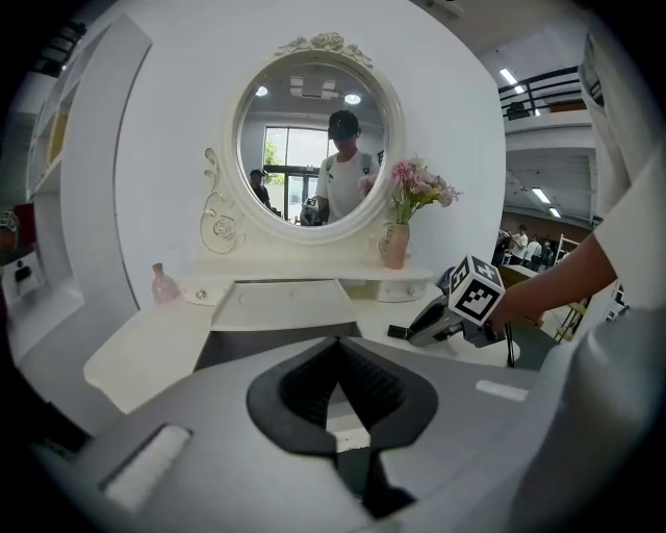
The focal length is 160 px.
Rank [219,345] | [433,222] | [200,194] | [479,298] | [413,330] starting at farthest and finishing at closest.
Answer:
[433,222] > [200,194] > [413,330] > [219,345] > [479,298]

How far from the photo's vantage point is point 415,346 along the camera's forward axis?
0.284 m

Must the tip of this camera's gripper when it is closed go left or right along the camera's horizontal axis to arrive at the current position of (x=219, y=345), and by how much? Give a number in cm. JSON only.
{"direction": "left", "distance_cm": 19.7}

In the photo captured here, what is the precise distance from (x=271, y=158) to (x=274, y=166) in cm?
2.4

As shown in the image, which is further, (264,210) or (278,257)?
(278,257)

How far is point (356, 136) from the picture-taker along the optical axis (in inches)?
15.79

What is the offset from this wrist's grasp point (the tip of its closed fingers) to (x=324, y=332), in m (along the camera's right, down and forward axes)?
(-0.025, 0.061, 0.143)

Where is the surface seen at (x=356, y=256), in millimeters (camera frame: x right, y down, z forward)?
(71, -27, 502)

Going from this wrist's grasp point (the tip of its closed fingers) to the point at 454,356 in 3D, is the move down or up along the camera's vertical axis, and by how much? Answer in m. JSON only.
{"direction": "down", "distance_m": 0.145}

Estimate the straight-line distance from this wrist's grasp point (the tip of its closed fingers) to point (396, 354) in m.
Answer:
0.042

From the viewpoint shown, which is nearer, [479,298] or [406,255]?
[479,298]

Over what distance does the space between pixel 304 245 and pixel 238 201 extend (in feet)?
0.732

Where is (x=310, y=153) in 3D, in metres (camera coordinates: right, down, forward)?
(-0.071, -0.330, 0.406)

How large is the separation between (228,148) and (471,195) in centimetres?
92.4

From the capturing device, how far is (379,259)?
20.01 inches

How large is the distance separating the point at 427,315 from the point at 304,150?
542mm

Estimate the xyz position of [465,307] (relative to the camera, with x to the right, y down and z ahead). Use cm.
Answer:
(19.5, 6.4, 19.0)

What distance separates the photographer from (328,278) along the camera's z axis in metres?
0.383

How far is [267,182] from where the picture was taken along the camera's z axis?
41.1cm

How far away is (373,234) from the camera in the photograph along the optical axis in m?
0.487

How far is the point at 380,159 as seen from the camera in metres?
0.430

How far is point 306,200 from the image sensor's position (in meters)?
0.450

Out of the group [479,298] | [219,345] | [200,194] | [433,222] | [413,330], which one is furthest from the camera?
[433,222]

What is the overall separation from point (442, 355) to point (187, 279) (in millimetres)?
628

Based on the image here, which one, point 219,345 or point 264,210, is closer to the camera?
point 219,345

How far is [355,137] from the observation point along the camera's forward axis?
40.2cm

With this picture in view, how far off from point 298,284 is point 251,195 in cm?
28.1
